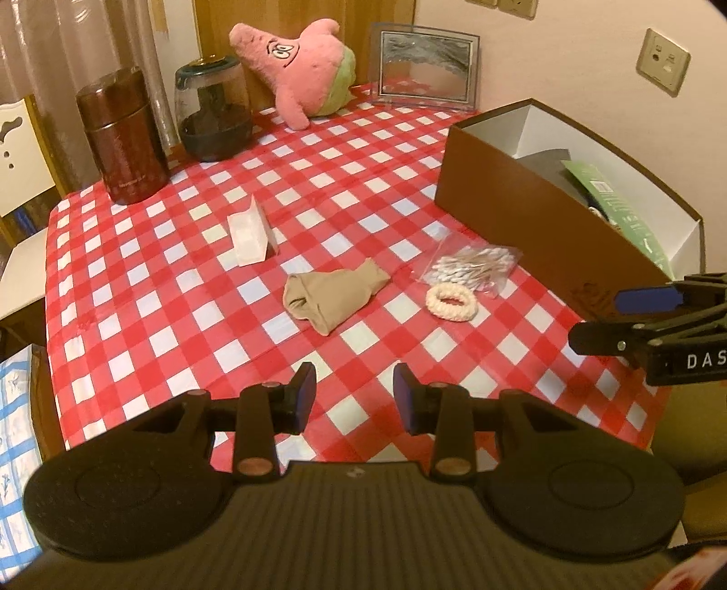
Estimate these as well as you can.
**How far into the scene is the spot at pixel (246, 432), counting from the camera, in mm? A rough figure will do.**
74 mm

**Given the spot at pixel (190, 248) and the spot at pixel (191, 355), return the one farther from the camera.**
the spot at pixel (190, 248)

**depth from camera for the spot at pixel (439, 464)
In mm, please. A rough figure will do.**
62 mm

